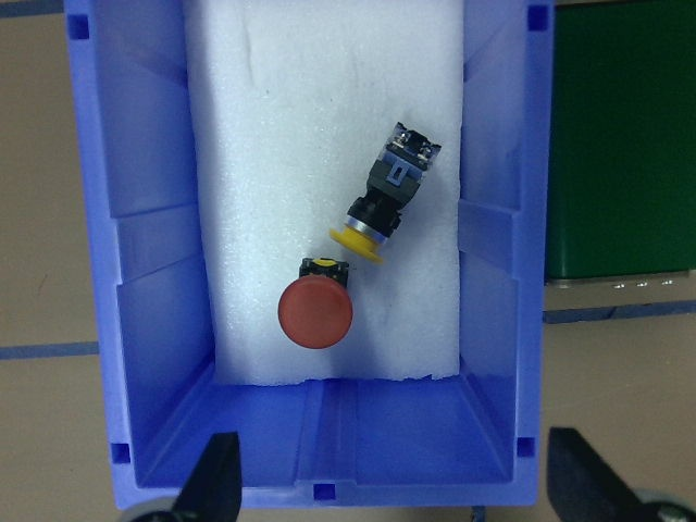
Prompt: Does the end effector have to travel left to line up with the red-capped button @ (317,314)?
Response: Yes.

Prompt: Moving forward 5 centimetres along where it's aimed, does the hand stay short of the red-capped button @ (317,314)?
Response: Yes.

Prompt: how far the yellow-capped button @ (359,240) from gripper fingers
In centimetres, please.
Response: 14.8

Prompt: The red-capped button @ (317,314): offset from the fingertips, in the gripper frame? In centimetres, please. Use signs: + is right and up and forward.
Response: (-3.0, 2.1, 9.6)

